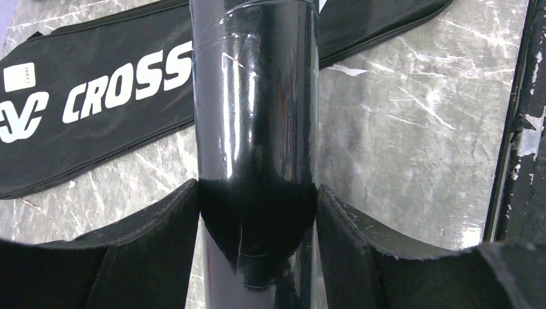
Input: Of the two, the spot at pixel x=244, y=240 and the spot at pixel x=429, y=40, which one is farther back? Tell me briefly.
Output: It's the spot at pixel x=429, y=40.
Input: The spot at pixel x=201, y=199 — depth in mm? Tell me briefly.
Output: Roughly 137 mm from the viewpoint.
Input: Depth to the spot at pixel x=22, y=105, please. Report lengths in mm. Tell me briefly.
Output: Roughly 402 mm from the viewpoint.
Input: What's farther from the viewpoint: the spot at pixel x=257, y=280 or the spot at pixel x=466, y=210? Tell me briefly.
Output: I think the spot at pixel x=466, y=210.
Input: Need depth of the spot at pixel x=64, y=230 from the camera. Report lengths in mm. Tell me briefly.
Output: Around 347 mm.
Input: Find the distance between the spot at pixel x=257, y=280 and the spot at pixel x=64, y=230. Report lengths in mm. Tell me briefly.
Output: ~337 mm
